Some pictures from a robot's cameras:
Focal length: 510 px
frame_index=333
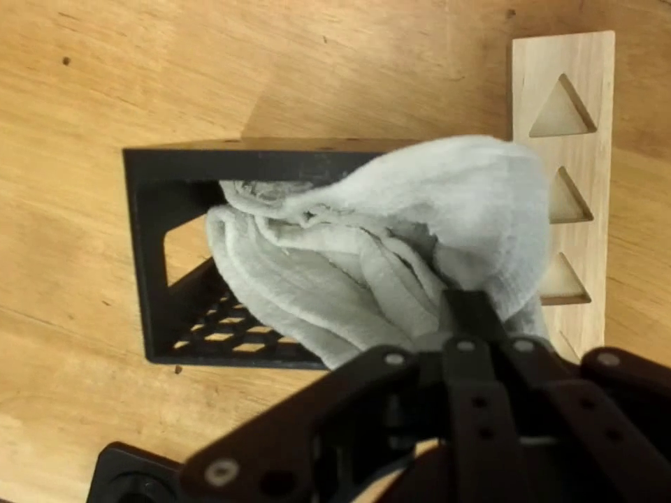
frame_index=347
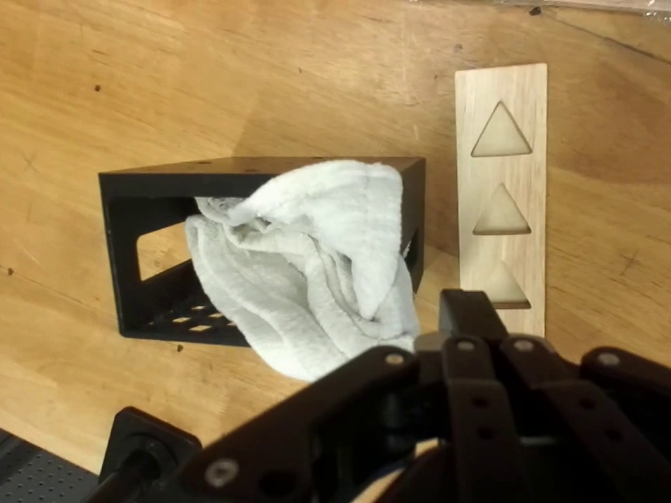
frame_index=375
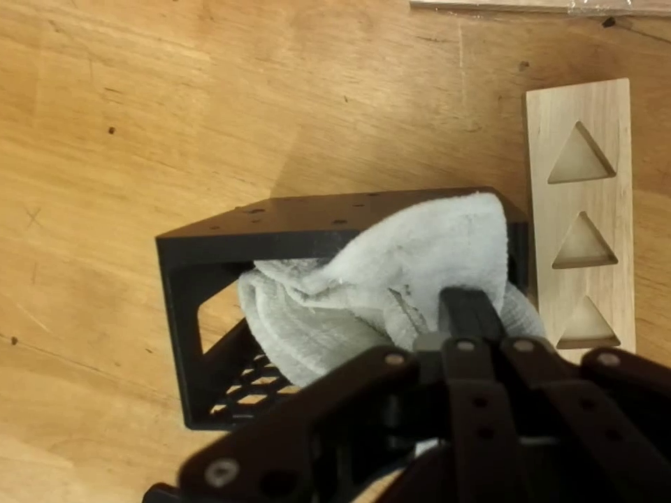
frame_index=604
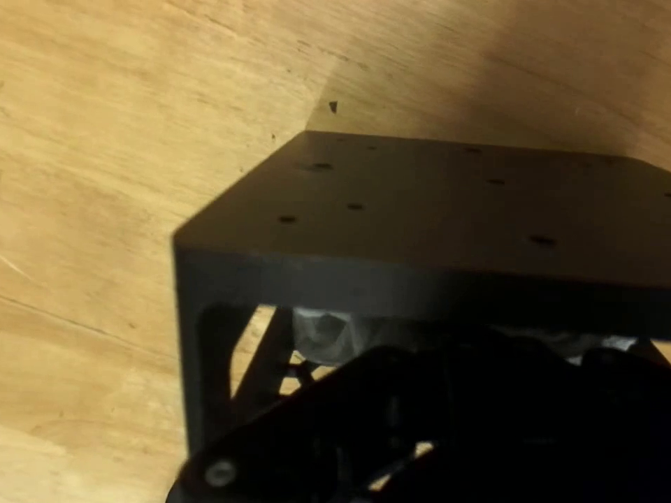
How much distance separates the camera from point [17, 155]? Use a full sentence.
From the look of it, point [17, 155] is 23.0 centimetres from the camera.
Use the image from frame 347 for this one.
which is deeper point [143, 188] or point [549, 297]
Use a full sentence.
From the camera's viewpoint, the farther of point [143, 188] and point [549, 297] is point [549, 297].
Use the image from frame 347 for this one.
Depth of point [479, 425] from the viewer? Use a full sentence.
Measured from the camera, point [479, 425] is 8.9 centimetres away.
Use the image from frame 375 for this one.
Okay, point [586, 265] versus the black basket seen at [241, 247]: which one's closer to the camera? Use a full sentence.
Between point [586, 265] and the black basket seen at [241, 247], the lens is nearest to the black basket seen at [241, 247].
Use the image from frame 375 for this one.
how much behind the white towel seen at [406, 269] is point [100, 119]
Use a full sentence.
The front-to-back separation from the white towel seen at [406, 269] back to point [100, 119] is 16.1 centimetres.
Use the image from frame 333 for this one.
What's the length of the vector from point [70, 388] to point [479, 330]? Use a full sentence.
The real-world distance between point [70, 388] and point [479, 330] is approximately 32.0 centimetres.
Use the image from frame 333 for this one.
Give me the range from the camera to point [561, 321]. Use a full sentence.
From where the picture was taken, point [561, 321] is about 29.5 centimetres away.
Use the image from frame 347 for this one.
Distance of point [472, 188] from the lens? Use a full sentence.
From where the picture was taken, point [472, 188] is about 31.2 centimetres away.
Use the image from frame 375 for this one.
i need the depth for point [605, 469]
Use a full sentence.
Point [605, 469] appears at a camera distance of 7.6 centimetres.
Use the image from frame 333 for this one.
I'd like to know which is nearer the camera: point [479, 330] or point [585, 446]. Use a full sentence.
Of point [479, 330] and point [585, 446], the one in front from the camera's view is point [585, 446].
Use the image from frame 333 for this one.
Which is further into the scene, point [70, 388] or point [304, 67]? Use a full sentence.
As for point [70, 388] and point [304, 67], the farther away is point [70, 388].
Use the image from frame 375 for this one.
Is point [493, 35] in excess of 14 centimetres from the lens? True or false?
True
